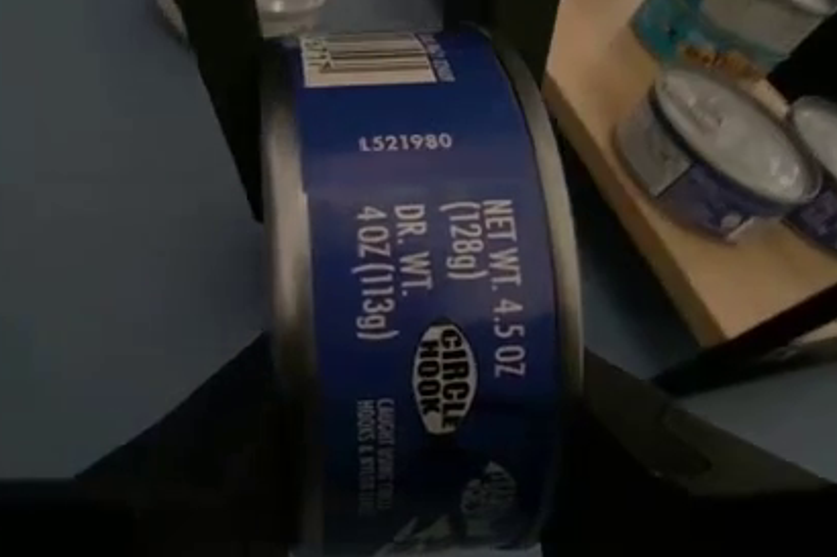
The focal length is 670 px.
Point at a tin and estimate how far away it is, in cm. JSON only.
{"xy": [417, 196], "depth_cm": 7.4}
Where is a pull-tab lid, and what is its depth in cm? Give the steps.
Position in the image: (725, 125)
Edges: (666, 72), (804, 198)
Size in pixels = √((804 − 666)² + (198 − 72)²) = 187 px
Physical size ≈ 7.9 cm
Depth = focal length × physical size / size in pixels = 670 × 7.9 / 187 = 28.3 cm
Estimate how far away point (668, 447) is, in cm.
6.3
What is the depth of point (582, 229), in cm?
32.5
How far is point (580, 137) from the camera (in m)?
0.312
